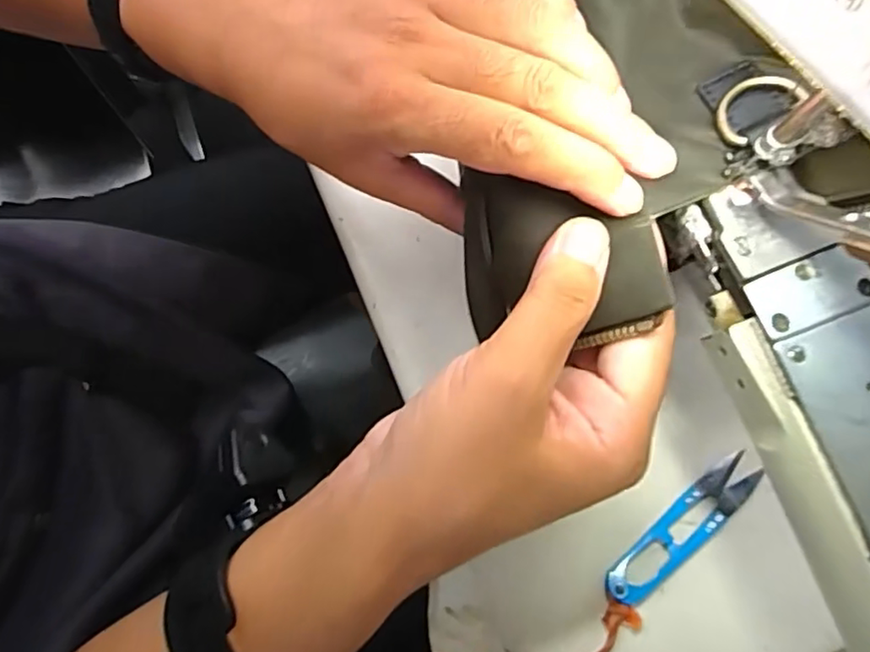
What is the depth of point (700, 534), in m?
0.30
